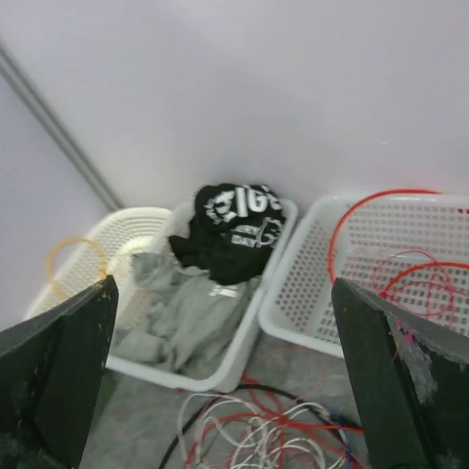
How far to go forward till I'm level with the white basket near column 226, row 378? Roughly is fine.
about 4 inches
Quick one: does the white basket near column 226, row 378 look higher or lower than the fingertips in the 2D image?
lower
